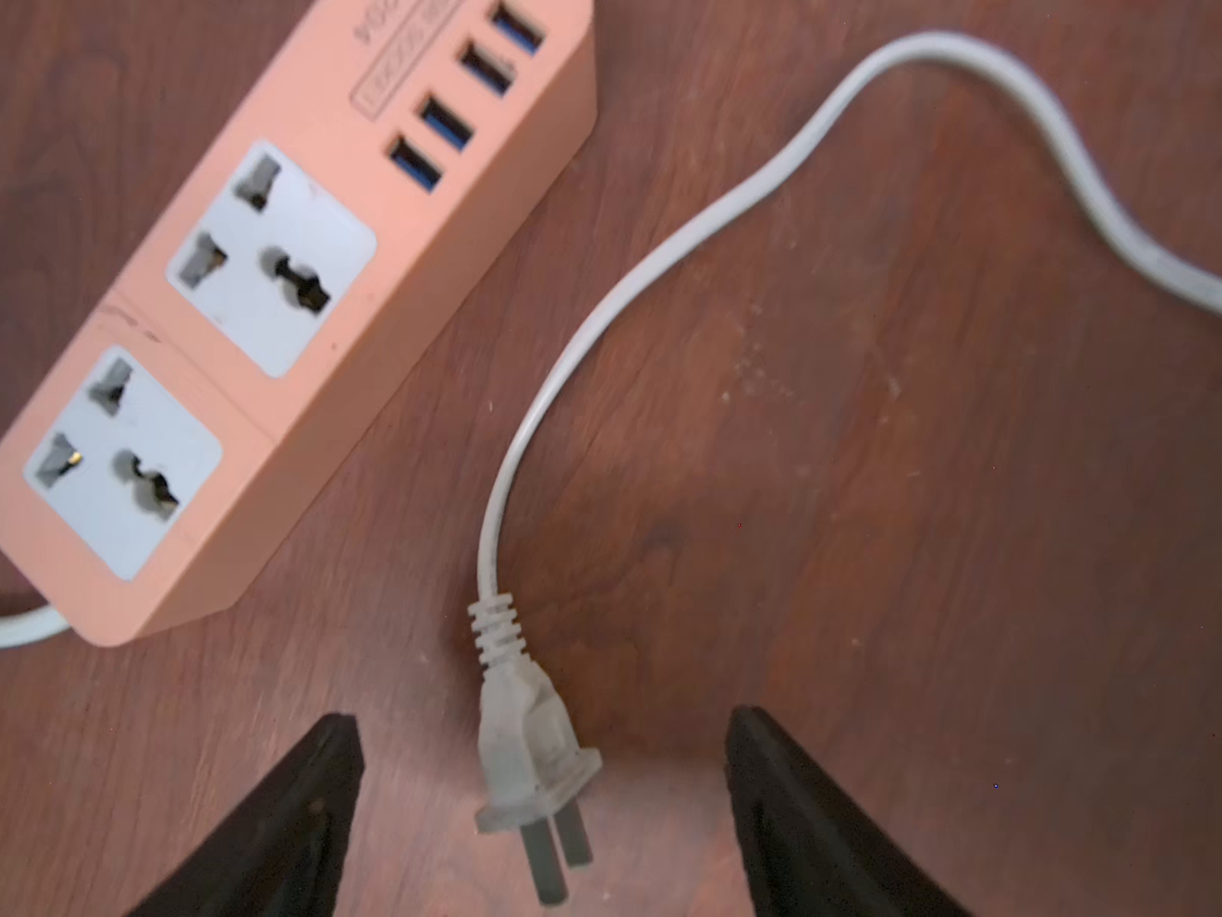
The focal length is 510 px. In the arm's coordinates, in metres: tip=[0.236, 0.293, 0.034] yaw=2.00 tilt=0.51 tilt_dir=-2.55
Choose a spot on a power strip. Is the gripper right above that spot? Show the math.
Power strip: pixel (410, 125)
Where the gripper would land: (562, 699)
Gap right in the picture ≈ -0.027 m
Gap up in the picture ≈ 0.108 m
Picture right, in the arm's axes = (cos(yaw), sin(yaw)) = (cos(2.00), sin(2.00)) = (-0.416, 0.909)
Picture up, in the arm's axes = (-sin(yaw), cos(yaw)) = (-0.909, -0.416)
Move = gap right × picture right + gap up × picture up = -0.027 × (-0.416, 0.909) + 0.108 × (-0.909, -0.416) = (-0.087, -0.069) m
New position = tip + move = (0.236, 0.293) + (-0.087, -0.069) = (0.149, 0.224) m
Length of the move = √((-0.087)² + (-0.069)²) = 0.111 m
Lined up (within 0.02 m)? 0.111 ≥ 0.02, so no
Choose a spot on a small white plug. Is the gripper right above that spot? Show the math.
Small white plug: pixel (537, 762)
Where the gripper would land: (562, 699)
Gap right in the picture ≈ -0.005 m
Gap up in the picture ≈ -0.008 m
Picture right, in the arm's axes = (cos(yaw), sin(yaw)) = (cos(2.00), sin(2.00)) = (-0.416, 0.909)
Picture up, in the arm's axes = (-sin(yaw), cos(yaw)) = (-0.909, -0.416)
Move = gap right × picture right + gap up × picture up = -0.005 × (-0.416, 0.909) + (-0.008) × (-0.909, -0.416) = (0.009, -0.001) m
New position = tip + move = (0.236, 0.293) + (0.009, -0.001) = (0.245, 0.292) m
Length of the move = √(0.009² + (-0.001)²) = 0.009 m
Lined up (within 0.02 m)? 0.009 < 0.02, so yes
